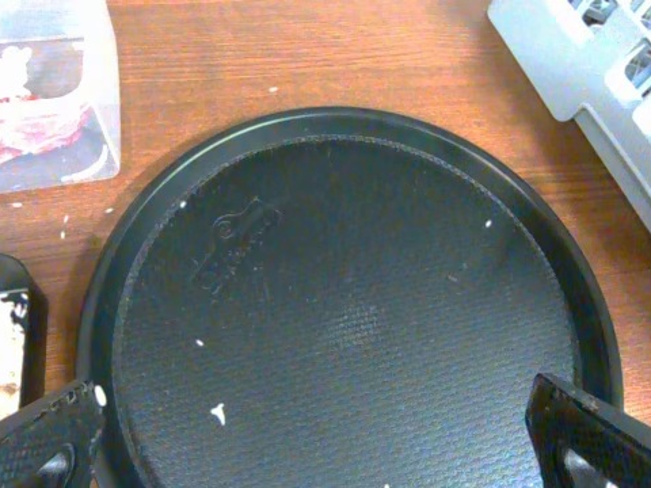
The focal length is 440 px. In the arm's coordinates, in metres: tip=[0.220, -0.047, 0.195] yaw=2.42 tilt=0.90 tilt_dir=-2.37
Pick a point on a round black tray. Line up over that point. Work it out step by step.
Round black tray: at (345, 298)
Spot straight below the gripper: (286, 435)
Error right in the picture: about 0.039 m
Error up in the picture: about 0.093 m
Picture right, in the arm's axes = (cos(yaw), sin(yaw)) = (cos(2.42), sin(2.42)) = (-0.751, 0.661)
Picture up, in the arm's axes = (-sin(yaw), cos(yaw)) = (-0.661, -0.751)
Move = error right * picture right + error up * picture up = 0.039 * (-0.751, 0.661) + 0.093 * (-0.661, -0.751) = (-0.091, -0.044) m
New position = tip + move = (0.220, -0.047) + (-0.091, -0.044) = (0.129, -0.091) m
Distance to move = sqrt((-0.091)^2 + (-0.044)^2) = 0.101 m
Lined up to begin with (within 0.02 m)? 0.101 >= 0.02, so no
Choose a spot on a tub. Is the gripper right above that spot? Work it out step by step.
Tub: at (87, 82)
Spot straight below the gripper: (286, 435)
Error right in the picture: about -0.127 m
Error up in the picture: about 0.188 m
Picture right, in the arm's axes = (cos(yaw), sin(yaw)) = (cos(2.42), sin(2.42)) = (-0.751, 0.661)
Picture up, in the arm's axes = (-sin(yaw), cos(yaw)) = (-0.661, -0.751)
Move = error right * picture right + error up * picture up = -0.127 * (-0.751, 0.661) + 0.188 * (-0.661, -0.751) = (-0.029, -0.225) m
New position = tip + move = (0.220, -0.047) + (-0.029, -0.225) = (0.191, -0.272) m
Distance to move = sqrt((-0.029)^2 + (-0.225)^2) = 0.227 m
Lined up (within 0.02 m)? 0.227 >= 0.02, so no
